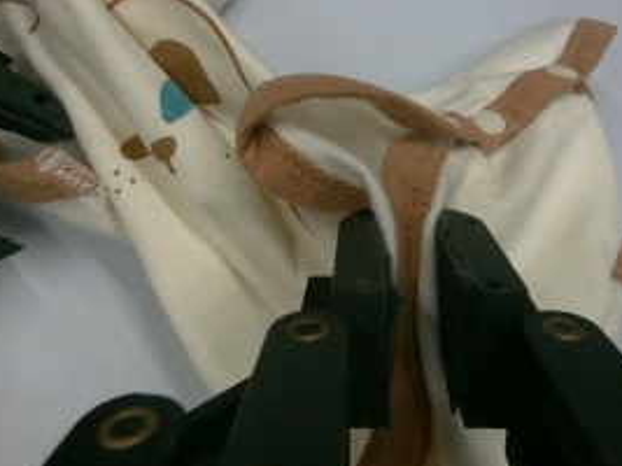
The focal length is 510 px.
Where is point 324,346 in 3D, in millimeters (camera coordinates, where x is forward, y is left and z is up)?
(67, -2, -15)

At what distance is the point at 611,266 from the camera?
147 mm

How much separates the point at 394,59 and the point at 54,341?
136 millimetres

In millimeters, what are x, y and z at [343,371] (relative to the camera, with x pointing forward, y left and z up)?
(62, -4, -17)

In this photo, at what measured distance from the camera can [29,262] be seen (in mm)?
145

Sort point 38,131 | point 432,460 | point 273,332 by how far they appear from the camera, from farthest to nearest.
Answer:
1. point 38,131
2. point 432,460
3. point 273,332

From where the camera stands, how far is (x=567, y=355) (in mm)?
61

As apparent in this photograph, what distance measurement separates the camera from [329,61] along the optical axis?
0.568 ft

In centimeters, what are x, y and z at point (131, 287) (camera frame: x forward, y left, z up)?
(14.5, 4.8, -1.5)

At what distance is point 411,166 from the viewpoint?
0.105 m

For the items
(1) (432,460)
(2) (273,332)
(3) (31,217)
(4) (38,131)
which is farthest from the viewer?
(3) (31,217)

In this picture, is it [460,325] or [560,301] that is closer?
[460,325]

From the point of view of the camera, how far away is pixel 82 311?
142mm

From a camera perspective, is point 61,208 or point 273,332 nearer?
point 273,332

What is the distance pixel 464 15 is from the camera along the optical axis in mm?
184

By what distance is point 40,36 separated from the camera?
13.7 cm

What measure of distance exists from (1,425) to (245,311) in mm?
70

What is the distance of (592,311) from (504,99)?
7.0 centimetres

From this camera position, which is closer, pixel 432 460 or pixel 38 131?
pixel 432 460

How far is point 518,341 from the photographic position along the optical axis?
2.78 inches

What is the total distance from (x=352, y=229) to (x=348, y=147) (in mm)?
24

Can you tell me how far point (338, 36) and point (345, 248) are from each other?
114mm

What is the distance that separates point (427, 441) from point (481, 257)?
0.119 feet
